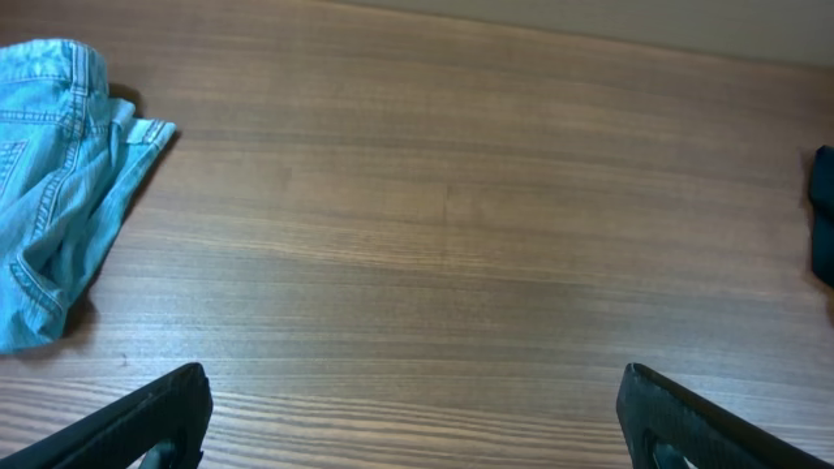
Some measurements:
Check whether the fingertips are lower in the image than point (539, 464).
no
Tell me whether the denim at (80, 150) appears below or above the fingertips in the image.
above
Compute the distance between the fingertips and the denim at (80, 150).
17.2 inches
